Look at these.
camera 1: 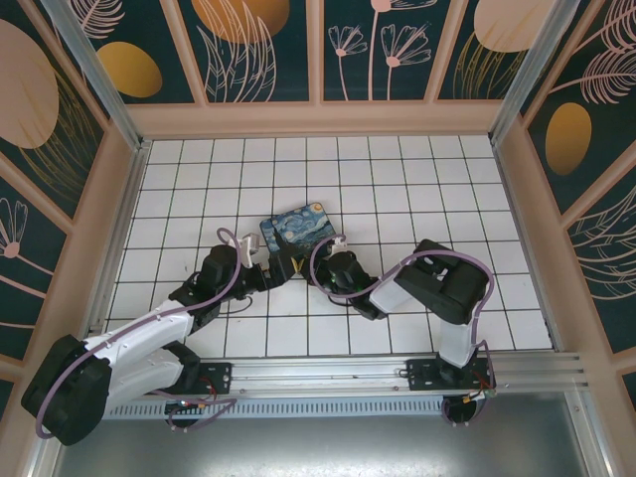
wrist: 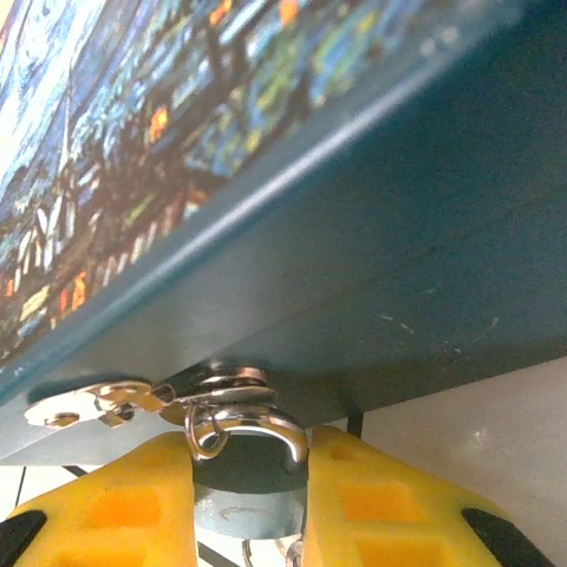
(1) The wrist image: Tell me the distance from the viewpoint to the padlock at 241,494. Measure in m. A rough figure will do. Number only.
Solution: 0.07
